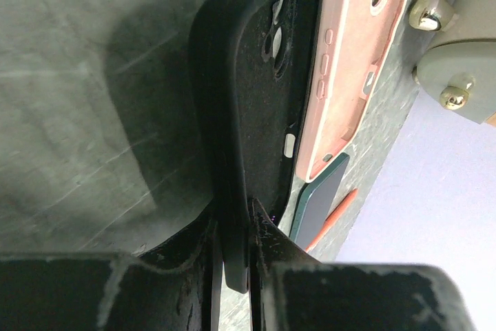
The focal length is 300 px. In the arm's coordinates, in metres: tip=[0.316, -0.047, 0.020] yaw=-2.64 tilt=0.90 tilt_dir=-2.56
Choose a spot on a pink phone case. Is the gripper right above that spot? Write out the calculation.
Pink phone case: at (359, 24)
Going straight down, the gripper lands at: (224, 193)
Offset right in the image ≈ 0.106 m
Offset up in the image ≈ 0.055 m
Image right, in the arm's axes = (cos(yaw), sin(yaw)) = (cos(-2.64), sin(-2.64)) = (-0.877, -0.481)
Image up, in the arm's axes = (-sin(yaw), cos(yaw)) = (0.481, -0.877)
Move = offset right * image right + offset up * image up = 0.106 * (-0.877, -0.481) + 0.055 * (0.481, -0.877) = (-0.067, -0.099) m
New position = tip + move = (0.316, -0.047) + (-0.067, -0.099) = (0.249, -0.146) m
Length of the move = sqrt((-0.067)^2 + (-0.099)^2) = 0.120 m
Lined up (within 0.02 m)? 0.120 >= 0.02, so no
